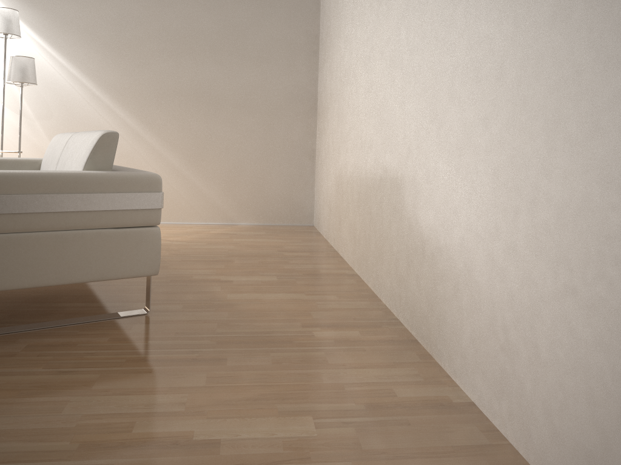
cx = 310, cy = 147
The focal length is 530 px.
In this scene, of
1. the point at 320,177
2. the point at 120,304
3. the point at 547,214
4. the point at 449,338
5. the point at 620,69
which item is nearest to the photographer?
the point at 620,69

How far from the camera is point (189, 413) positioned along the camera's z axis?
1356 mm

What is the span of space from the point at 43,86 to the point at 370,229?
3.27m

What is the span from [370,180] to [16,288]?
1632 mm

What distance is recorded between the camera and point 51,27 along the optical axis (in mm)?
4518

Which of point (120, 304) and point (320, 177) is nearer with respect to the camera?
point (120, 304)

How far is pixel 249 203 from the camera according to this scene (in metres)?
4.73

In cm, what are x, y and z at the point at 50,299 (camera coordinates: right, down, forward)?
(-113, 66, 230)

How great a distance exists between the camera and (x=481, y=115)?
4.85ft

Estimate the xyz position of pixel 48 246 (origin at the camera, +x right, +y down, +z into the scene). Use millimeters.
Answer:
(-898, 338, 1822)

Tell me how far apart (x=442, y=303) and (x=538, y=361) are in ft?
1.85

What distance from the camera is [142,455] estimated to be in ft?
3.83

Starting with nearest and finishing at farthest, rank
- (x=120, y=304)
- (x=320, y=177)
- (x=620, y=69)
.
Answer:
(x=620, y=69)
(x=120, y=304)
(x=320, y=177)

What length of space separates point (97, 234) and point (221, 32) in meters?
3.09

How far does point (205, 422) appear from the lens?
1316mm

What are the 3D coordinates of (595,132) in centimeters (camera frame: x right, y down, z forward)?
(53, -3, 100)

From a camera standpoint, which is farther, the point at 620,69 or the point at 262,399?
the point at 262,399

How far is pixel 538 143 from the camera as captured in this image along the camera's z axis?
1.19 metres

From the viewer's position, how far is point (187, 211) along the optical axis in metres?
4.66

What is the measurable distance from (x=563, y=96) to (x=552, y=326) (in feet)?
1.57

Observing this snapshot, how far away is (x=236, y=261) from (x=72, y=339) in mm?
1401

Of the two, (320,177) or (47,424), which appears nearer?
(47,424)

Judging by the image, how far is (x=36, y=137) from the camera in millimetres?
4502
